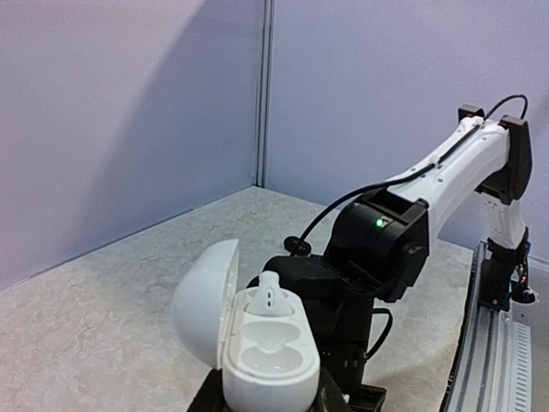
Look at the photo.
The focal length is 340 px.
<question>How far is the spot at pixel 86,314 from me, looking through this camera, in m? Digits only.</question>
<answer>0.479</answer>
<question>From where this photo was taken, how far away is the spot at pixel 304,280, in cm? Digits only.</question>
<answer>23.7</answer>
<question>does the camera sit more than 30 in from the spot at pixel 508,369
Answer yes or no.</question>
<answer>No</answer>
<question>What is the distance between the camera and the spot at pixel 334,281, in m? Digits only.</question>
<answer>0.255</answer>
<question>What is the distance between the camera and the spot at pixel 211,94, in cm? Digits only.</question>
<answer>87.9</answer>
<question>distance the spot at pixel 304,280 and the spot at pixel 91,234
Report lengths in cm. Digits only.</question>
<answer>60.8</answer>
